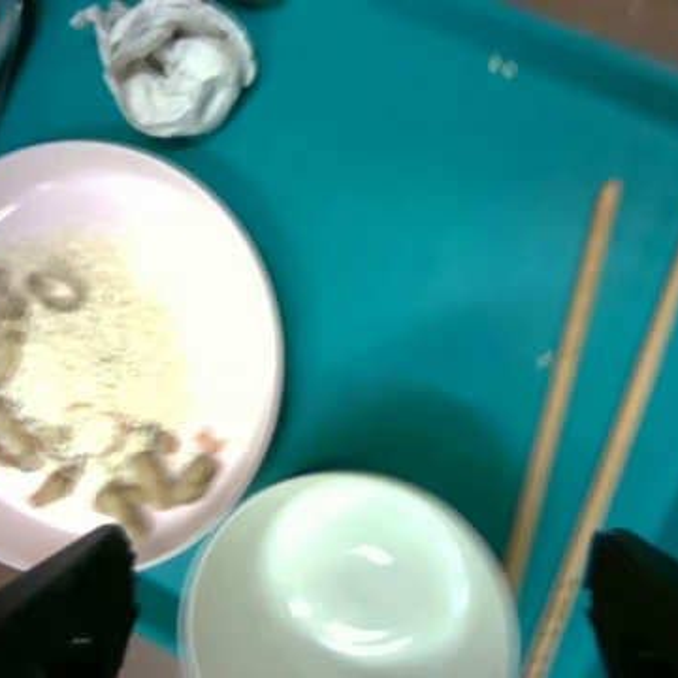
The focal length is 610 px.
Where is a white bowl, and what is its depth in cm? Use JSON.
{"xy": [349, 586], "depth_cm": 26.1}
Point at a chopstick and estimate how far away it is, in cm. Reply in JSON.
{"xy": [558, 611], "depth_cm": 25.0}
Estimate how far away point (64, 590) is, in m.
0.073
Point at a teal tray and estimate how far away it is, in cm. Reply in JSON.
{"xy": [407, 168], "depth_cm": 26.2}
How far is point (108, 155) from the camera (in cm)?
26.1
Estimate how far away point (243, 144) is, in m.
0.271
